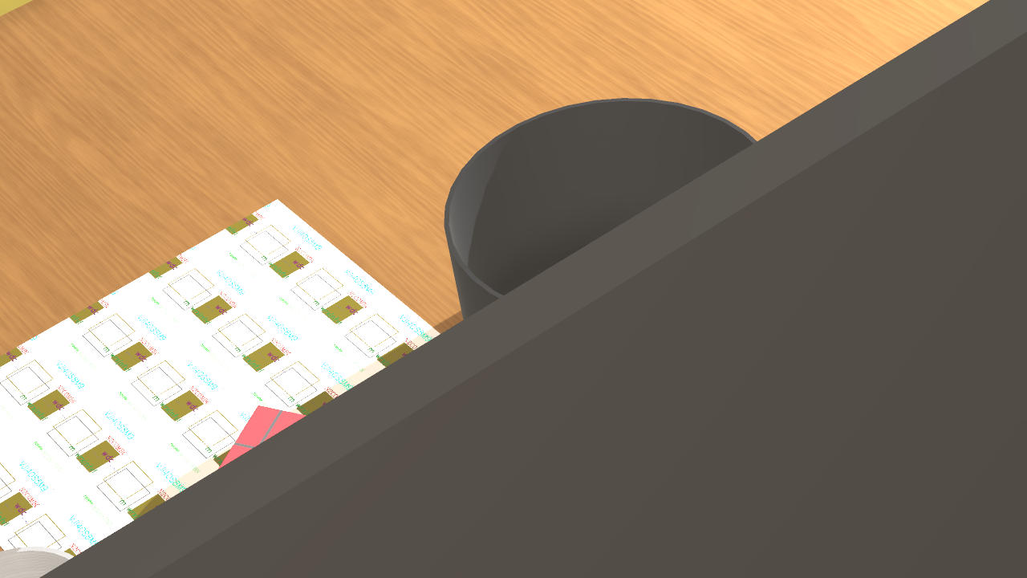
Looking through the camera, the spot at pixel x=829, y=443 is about 0.761 metres away.
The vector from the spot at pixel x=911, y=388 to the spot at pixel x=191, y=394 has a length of 0.713 metres.
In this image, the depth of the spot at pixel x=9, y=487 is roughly 1.361 metres.
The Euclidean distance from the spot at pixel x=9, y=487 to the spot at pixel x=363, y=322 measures 0.243 metres.
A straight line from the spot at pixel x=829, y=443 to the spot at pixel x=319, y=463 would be 0.222 metres long.
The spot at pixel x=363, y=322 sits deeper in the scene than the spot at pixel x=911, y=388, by 0.659 metres.
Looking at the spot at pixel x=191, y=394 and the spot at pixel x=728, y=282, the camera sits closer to the spot at pixel x=728, y=282.
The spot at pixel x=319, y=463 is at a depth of 0.606 metres.
